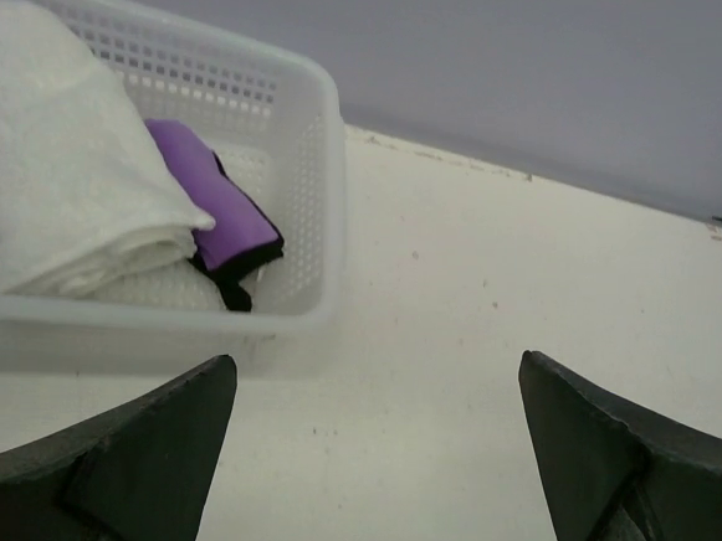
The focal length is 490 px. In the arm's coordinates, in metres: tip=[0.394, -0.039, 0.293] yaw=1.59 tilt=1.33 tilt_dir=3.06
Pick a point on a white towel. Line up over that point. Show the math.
White towel: at (95, 212)
Where the gripper would land: (247, 460)
Error right in the image ≈ -0.128 m
Error up in the image ≈ 0.131 m
Image right, in the arm's axes = (cos(yaw), sin(yaw)) = (cos(1.59), sin(1.59)) = (-0.019, 1.000)
Image up, in the arm's axes = (-sin(yaw), cos(yaw)) = (-1.000, -0.019)
Move = error right × image right + error up × image up = -0.128 × (-0.019, 1.000) + 0.131 × (-1.000, -0.019) = (-0.129, -0.130) m
New position = tip + move = (0.394, -0.039) + (-0.129, -0.130) = (0.265, -0.169) m
Length of the move = √((-0.129)² + (-0.130)²) = 0.183 m
Already lined up (within 0.02 m)? 0.183 ≥ 0.02, so no
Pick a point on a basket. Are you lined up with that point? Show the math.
Basket: at (261, 102)
Where the gripper would land: (247, 460)
Error right in the image ≈ -0.040 m (measured parallel to the ground, though from here the point appears right of the landing spot)
Error up in the image ≈ 0.319 m
Image right, in the arm's axes = (cos(yaw), sin(yaw)) = (cos(1.59), sin(1.59)) = (-0.019, 1.000)
Image up, in the arm's axes = (-sin(yaw), cos(yaw)) = (-1.000, -0.019)
Move = error right × image right + error up × image up = -0.040 × (-0.019, 1.000) + 0.319 × (-1.000, -0.019) = (-0.318, -0.046) m
New position = tip + move = (0.394, -0.039) + (-0.318, -0.046) = (0.076, -0.085) m
Length of the move = √((-0.318)² + (-0.046)²) = 0.321 m
Lined up (within 0.02 m)? 0.321 ≥ 0.02, so no
